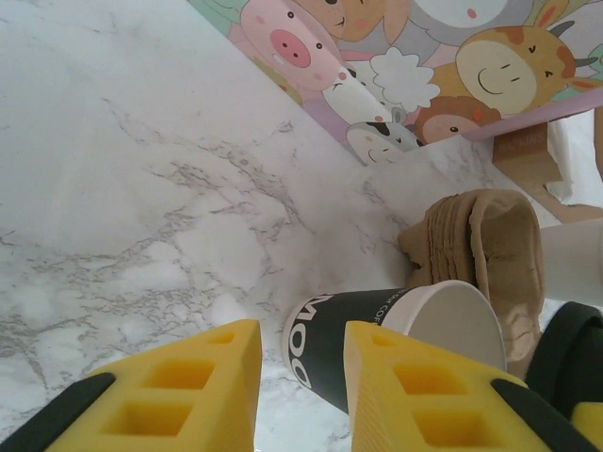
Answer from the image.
Q: Would the cup at (447, 314) be in the half of this photo touching the neighbouring image if the neighbour went on the right?
A: Yes
Q: To tow the cartoon-printed paper bag at (399, 75) toward the nearer side edge of the picture, do you pull it left?
A: No
